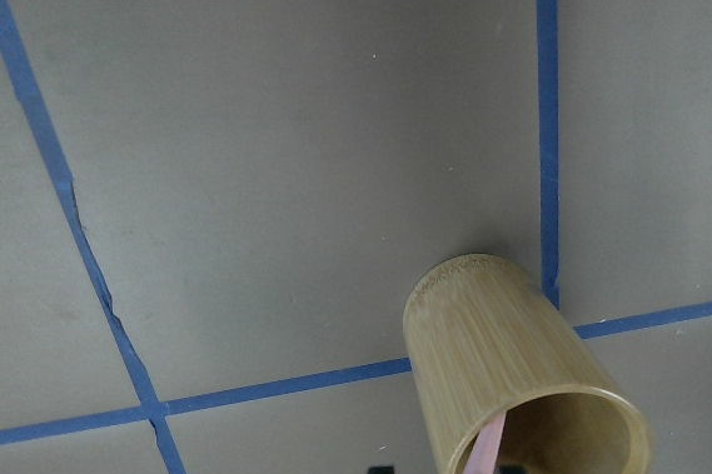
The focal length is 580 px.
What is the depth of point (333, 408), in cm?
35.1
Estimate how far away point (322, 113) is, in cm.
27.6
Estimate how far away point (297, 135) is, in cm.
27.9
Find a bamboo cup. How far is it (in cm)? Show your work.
Position in the image: (491, 345)
Endpoints: (436, 463), (583, 344)
Size in pixels = sqrt((583 - 436)^2 + (463 - 344)^2) = 189 px
Real size: about 7.7 cm
Depth = focal length * real size / size in pixels = 580 * 7.7 / 189 = 23.6 cm
